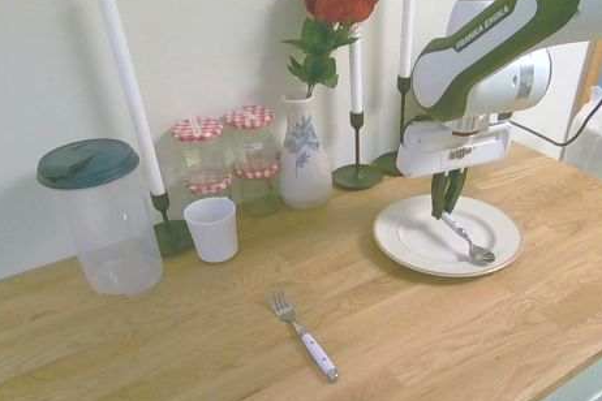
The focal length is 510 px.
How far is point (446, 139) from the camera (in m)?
0.789
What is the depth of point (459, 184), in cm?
86.6
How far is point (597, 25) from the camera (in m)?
0.471
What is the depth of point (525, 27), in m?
0.496
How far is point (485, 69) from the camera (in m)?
0.555
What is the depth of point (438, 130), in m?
0.773
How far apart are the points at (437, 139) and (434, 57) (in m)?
0.181
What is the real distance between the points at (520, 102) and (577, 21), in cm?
18.6
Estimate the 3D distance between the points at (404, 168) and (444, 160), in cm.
7.2
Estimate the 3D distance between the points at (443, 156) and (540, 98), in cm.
18.0
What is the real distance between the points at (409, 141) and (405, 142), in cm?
0.8
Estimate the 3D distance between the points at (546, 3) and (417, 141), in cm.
31.0
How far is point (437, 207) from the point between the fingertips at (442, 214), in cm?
2.2
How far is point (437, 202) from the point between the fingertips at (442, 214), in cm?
3.2
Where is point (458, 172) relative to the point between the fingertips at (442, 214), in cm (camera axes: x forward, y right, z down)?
-5.8, 1.5, -6.4
